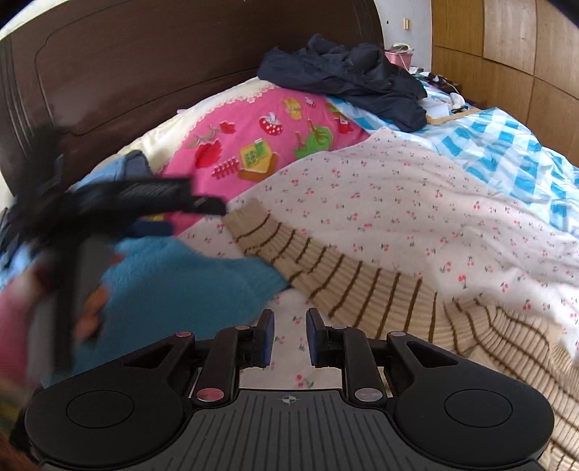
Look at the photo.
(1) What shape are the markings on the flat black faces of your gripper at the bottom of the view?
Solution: They are rounded ovals.
(2) How much distance separates the camera from the blue sweater seen at (174, 272)?
Solution: 27.7 centimeters
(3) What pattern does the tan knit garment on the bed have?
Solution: Dark stripes
(4) What's the as-the-crow-flies distance from the cherry sheet seen at (380, 203) to the blue sweater seen at (174, 272)?
Solution: 31.0 centimeters
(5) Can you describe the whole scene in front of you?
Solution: I see a bed covered with a light sheet that has a small print, with a striped knit garment and blue fabric lying on it. A bright pink printed item, a dark garment and a blue-and-white checked cloth are farther back, near a dark brown padded headboard and wooden panels. A blurry black device is held up on the left, and my black gripper is along the bottom.
